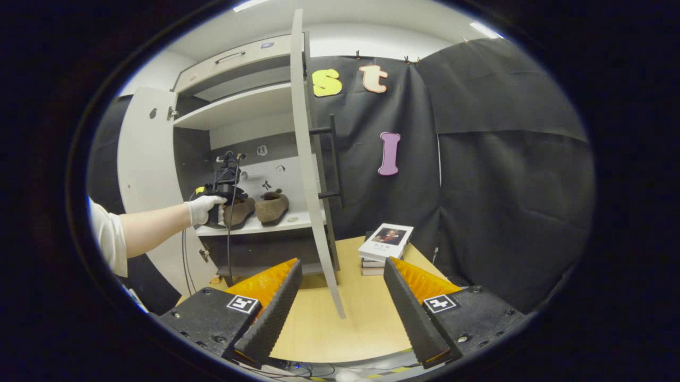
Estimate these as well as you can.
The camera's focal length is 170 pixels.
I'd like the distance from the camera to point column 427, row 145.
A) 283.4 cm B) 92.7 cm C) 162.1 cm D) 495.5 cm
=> B
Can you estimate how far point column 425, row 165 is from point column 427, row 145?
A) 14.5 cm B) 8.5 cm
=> A
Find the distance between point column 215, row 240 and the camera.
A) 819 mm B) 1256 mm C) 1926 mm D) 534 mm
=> D
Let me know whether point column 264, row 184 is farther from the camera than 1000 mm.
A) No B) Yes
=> A
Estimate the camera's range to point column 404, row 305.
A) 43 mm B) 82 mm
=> B
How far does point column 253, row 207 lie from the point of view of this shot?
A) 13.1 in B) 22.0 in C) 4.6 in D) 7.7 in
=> B
